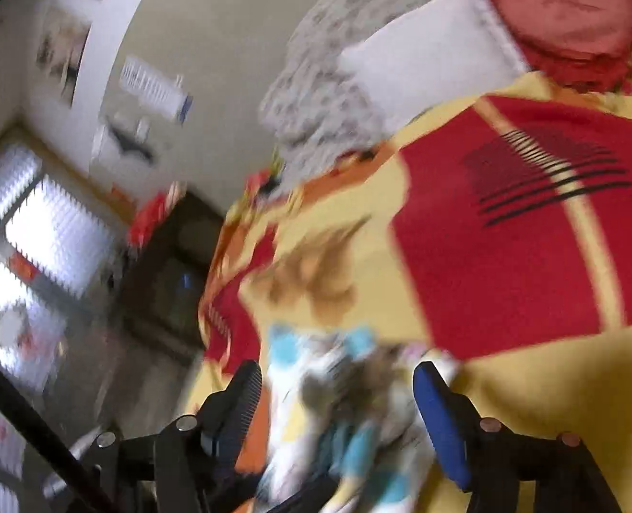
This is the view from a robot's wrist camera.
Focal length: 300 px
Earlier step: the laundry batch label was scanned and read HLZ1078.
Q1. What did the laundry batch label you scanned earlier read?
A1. The laundry batch label read HLZ1078.

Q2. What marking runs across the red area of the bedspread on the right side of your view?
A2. A yellow band runs through the red area, crossed by a set of thin black stripes.

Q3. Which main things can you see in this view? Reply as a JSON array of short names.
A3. ["bed", "red and yellow bedspread", "bundled multicolored cloth", "white pillow", "patterned grey-white fabric", "dark piece of furniture", "window", "wall pictures", "gripper fingers"]

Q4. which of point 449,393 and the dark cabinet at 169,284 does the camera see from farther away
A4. The dark cabinet at 169,284

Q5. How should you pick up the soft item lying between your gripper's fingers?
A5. Pinch the fabric gently, then lift slowly.

